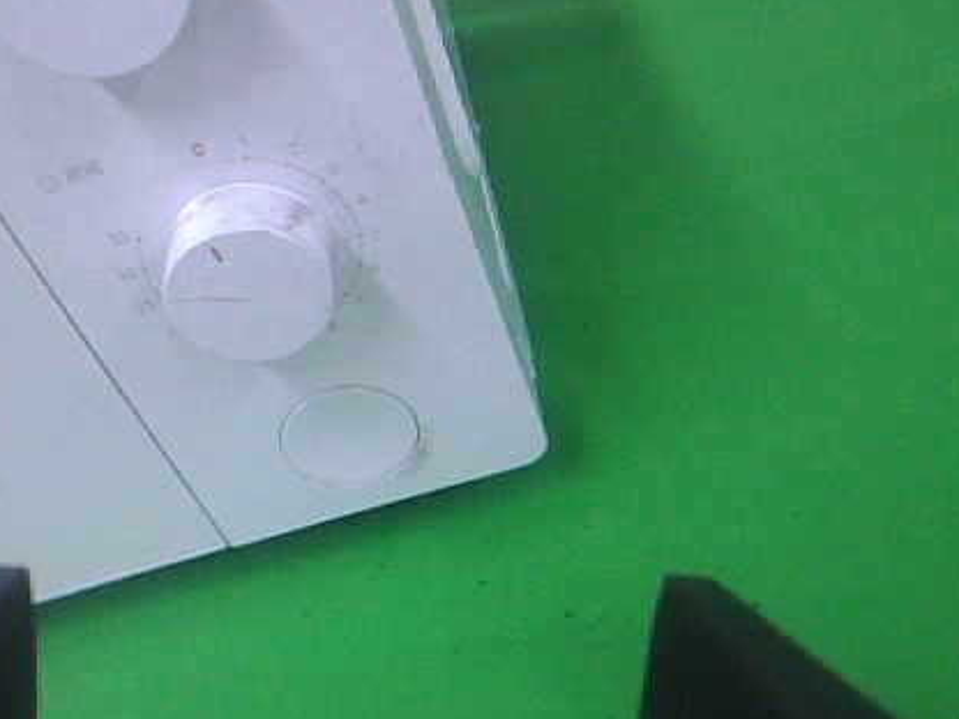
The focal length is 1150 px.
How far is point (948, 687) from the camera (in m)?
0.244
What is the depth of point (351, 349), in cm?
27.2
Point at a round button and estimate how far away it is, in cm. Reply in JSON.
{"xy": [351, 436], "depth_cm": 28.9}
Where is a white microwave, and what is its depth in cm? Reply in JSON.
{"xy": [54, 236], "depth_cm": 24.9}
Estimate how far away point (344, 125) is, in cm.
23.3
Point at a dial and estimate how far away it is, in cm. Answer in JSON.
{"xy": [247, 268], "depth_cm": 23.6}
